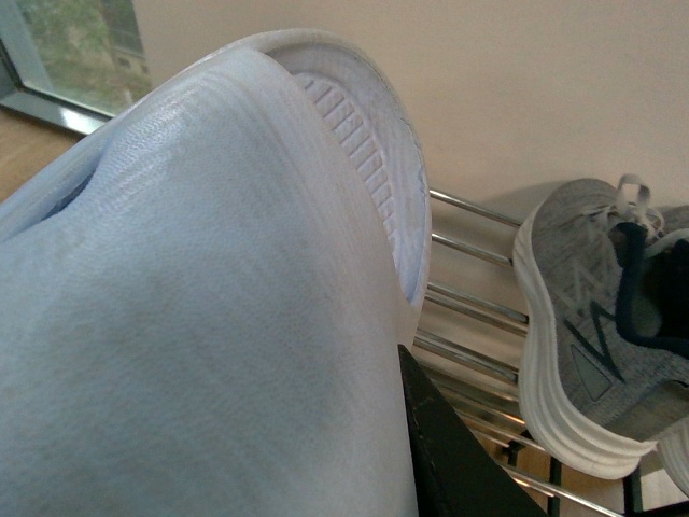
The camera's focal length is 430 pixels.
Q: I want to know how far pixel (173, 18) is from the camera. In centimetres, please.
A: 44.9 centimetres
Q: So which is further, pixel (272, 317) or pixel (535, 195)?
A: pixel (535, 195)
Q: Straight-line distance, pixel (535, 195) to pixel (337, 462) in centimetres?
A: 43.8 centimetres
